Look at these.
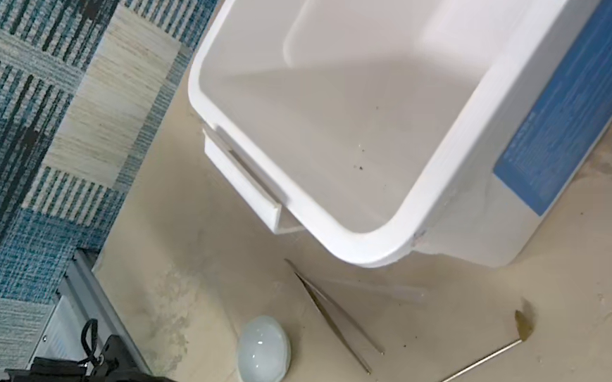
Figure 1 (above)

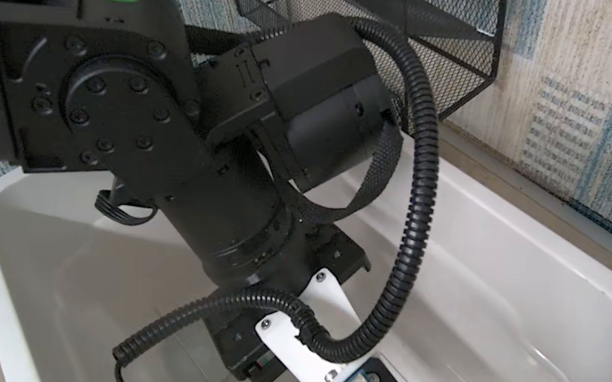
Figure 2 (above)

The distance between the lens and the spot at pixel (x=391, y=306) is 18.5 cm.
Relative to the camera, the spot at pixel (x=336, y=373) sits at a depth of 22.9 cm.
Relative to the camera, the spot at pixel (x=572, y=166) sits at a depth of 46.0 cm.
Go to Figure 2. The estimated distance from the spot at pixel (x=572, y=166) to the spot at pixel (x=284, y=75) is 37.5 cm.
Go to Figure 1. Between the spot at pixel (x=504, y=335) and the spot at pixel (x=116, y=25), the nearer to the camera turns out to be the spot at pixel (x=504, y=335).
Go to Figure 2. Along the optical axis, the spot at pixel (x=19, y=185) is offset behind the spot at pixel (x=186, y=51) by 11.8 cm.
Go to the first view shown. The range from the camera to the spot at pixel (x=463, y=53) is 40.2 cm.
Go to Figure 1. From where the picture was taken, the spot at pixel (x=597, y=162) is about 30.9 cm away.
